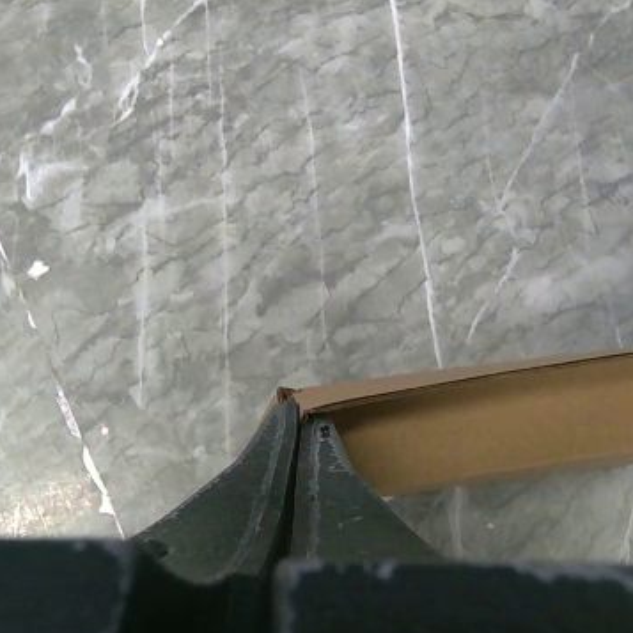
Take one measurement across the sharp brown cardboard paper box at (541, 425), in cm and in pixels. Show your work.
Physical size: about 2.6 cm
Endpoints: (534, 360), (547, 468)
Size in the image = sqrt((547 - 534)^2 + (468 - 360)^2) = 109 px
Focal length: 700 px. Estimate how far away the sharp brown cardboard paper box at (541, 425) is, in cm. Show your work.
Depth = focal length * physical size / size in the image = 700 * 2.6 / 109 = 16.7 cm
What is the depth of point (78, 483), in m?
0.221
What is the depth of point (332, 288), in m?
0.256
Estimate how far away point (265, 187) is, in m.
0.263
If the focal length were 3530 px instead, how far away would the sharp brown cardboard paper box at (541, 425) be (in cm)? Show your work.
Depth = focal length * physical size / size in the image = 3530 * 2.6 / 109 = 84.2 cm
